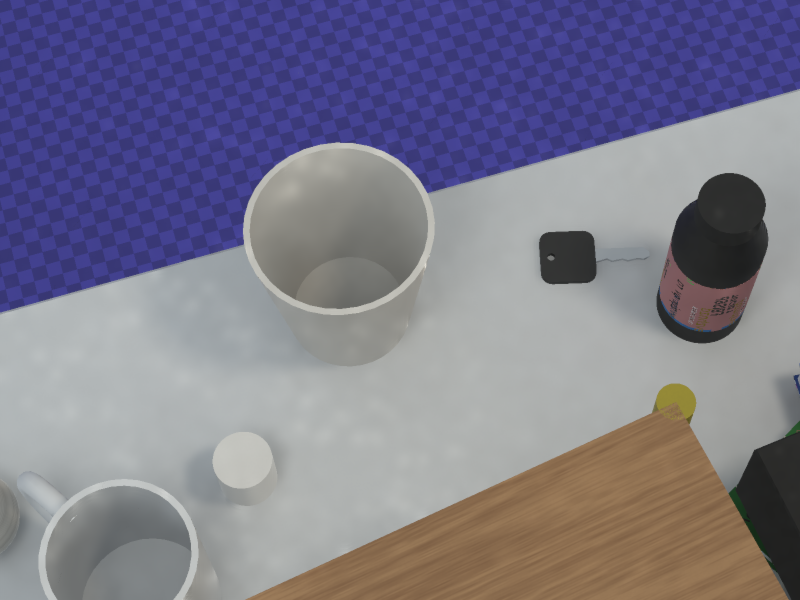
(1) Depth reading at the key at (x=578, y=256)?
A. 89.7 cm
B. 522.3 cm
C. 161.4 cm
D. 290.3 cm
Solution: A
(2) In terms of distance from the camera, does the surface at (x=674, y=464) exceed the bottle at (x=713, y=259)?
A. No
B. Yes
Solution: A
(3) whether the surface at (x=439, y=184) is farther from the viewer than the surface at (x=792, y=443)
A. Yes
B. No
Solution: A
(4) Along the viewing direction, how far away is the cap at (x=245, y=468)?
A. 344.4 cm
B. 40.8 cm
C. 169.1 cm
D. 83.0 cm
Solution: D
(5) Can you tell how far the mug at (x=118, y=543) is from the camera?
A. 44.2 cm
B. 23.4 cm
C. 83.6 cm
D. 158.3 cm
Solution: C
